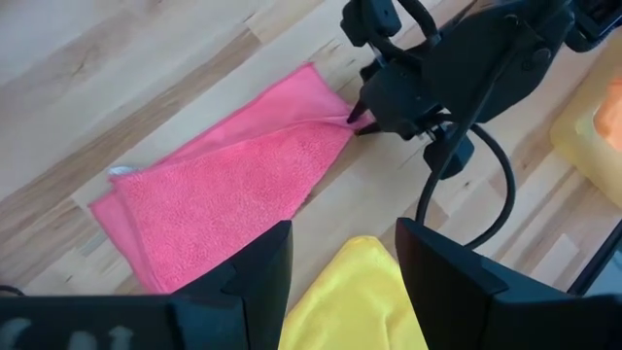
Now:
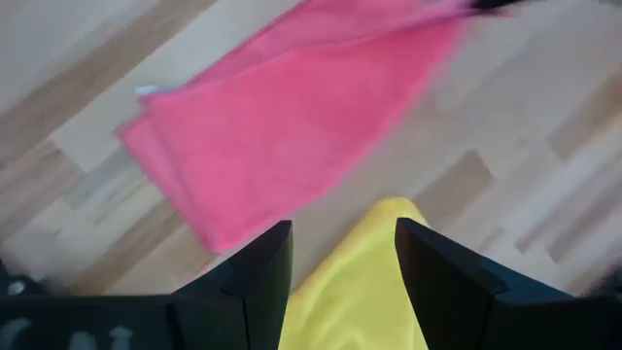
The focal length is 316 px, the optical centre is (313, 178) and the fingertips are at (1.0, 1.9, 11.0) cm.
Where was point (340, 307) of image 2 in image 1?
[322, 337]
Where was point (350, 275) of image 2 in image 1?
[327, 307]
